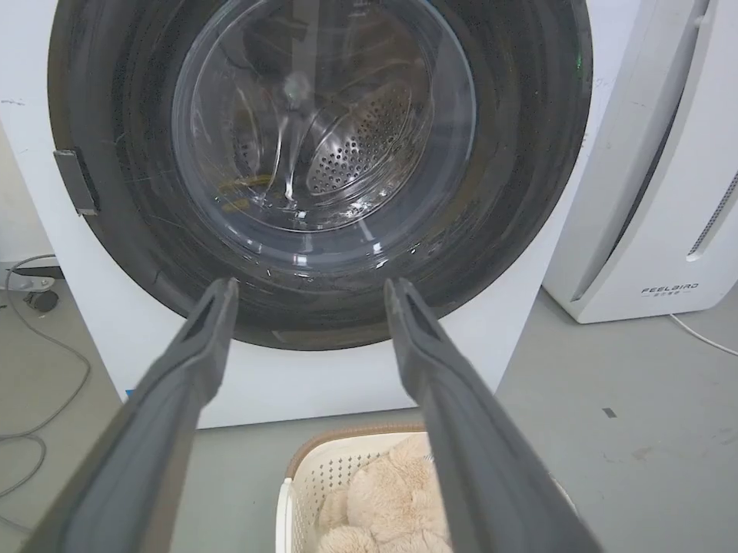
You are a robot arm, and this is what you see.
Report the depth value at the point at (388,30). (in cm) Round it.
Roughly 35 centimeters from the viewpoint.
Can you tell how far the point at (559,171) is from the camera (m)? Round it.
0.39 meters, roughly.
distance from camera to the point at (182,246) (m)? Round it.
Roughly 0.37 meters from the viewpoint.
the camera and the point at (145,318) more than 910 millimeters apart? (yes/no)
no
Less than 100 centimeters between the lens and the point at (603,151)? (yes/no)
yes
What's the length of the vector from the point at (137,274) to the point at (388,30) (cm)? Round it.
Around 35 centimeters, point to point.
